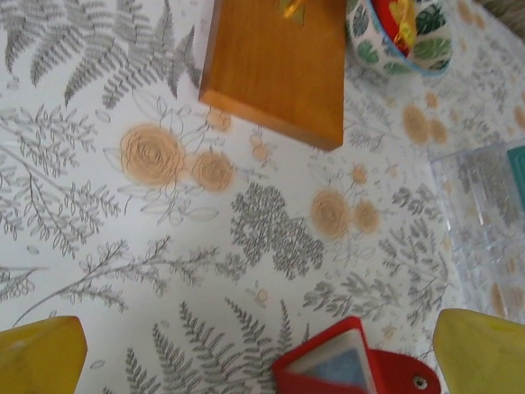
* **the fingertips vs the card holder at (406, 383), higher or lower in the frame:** higher
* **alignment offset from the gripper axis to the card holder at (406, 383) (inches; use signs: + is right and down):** [4, 6]
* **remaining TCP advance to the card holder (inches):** 4
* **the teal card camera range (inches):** 14
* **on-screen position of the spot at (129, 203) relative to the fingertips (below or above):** above
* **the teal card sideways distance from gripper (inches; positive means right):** 11
